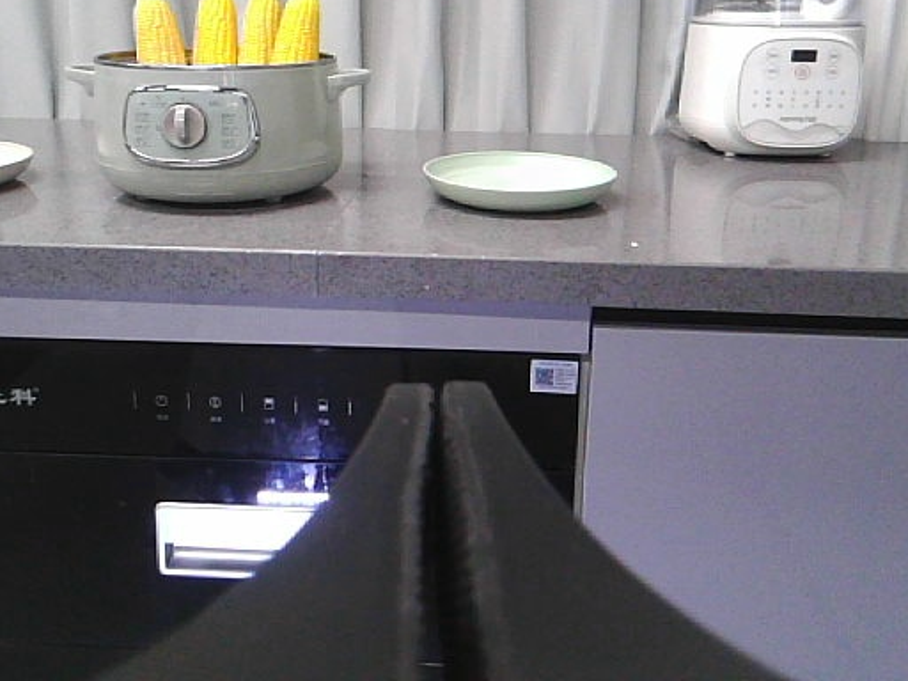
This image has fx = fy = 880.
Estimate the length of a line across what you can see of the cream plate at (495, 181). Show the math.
True size ~ 17.7 cm
Endpoints: (430, 181), (612, 181)
Size in the image = 612 - 430 = 182 px
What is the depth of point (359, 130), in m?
1.317
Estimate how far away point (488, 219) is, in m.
0.828
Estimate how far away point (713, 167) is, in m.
1.078
